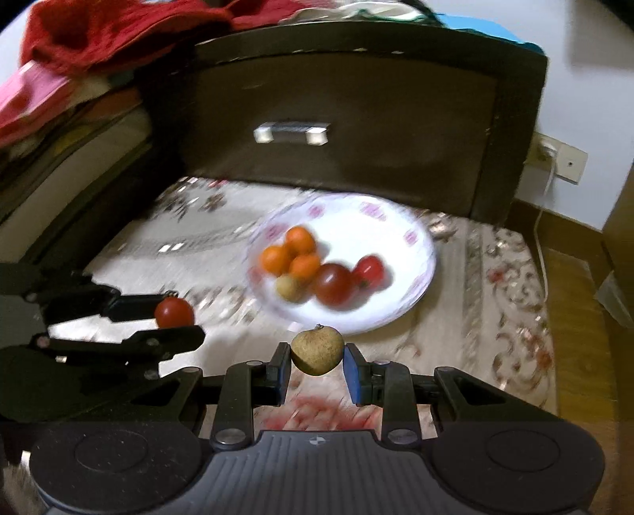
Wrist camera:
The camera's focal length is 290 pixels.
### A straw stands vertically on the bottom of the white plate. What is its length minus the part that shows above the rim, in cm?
2.8

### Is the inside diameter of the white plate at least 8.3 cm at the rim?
Yes

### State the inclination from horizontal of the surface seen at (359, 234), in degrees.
12

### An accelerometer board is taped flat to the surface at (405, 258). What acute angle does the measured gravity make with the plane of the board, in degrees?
57

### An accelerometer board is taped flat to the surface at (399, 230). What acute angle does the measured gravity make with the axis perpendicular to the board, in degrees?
43

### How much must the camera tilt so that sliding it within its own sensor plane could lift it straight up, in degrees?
46

